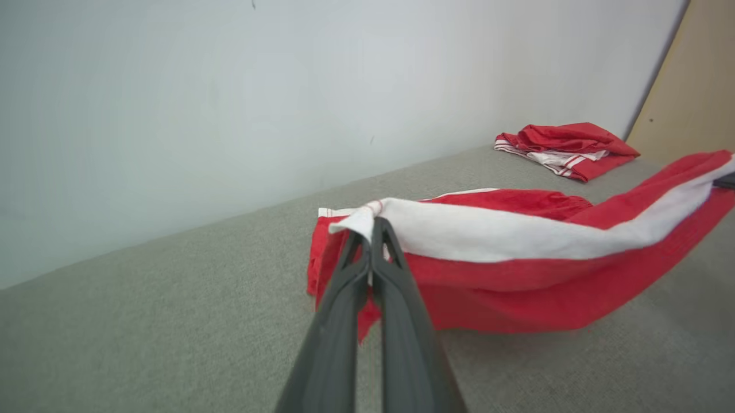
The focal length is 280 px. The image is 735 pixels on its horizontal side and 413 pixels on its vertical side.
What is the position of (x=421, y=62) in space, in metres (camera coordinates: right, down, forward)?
(0.116, -0.277, 0.560)

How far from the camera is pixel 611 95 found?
0.88m

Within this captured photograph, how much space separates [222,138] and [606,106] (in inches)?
45.26

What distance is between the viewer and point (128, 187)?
0.41 meters

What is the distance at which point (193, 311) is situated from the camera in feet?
0.78

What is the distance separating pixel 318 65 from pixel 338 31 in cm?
6.3

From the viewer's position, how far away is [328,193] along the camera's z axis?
16.29 inches

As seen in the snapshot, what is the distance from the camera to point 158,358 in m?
0.20

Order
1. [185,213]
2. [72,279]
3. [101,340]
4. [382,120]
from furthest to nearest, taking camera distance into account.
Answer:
[382,120]
[185,213]
[72,279]
[101,340]

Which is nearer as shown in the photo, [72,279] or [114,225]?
[72,279]

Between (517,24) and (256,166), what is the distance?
659 mm

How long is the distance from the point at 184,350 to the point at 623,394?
0.32 m

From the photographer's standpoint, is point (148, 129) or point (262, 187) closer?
point (148, 129)

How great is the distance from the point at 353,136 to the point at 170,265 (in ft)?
1.24

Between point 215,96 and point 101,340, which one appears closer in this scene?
point 101,340

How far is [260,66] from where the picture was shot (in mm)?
428

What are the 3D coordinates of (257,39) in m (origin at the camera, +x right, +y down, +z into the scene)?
(-0.159, -0.237, 0.409)

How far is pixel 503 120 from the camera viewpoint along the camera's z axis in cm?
74.8

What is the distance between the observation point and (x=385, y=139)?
1.967ft

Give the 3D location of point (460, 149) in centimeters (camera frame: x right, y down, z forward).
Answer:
(24.7, -12.7, 72.0)

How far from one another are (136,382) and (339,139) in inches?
17.73

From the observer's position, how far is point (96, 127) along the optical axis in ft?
1.19

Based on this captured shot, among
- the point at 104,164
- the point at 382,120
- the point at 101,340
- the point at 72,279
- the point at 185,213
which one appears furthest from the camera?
the point at 382,120
